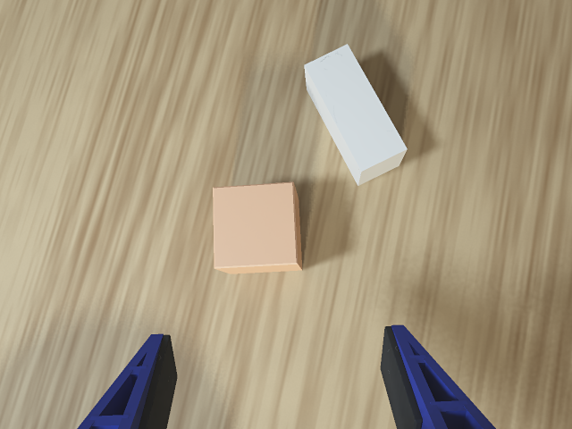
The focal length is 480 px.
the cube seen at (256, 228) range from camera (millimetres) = 216
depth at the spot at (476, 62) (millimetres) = 262
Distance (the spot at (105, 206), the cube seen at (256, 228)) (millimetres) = 100
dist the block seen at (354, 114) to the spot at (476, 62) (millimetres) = 85
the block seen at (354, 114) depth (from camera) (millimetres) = 233
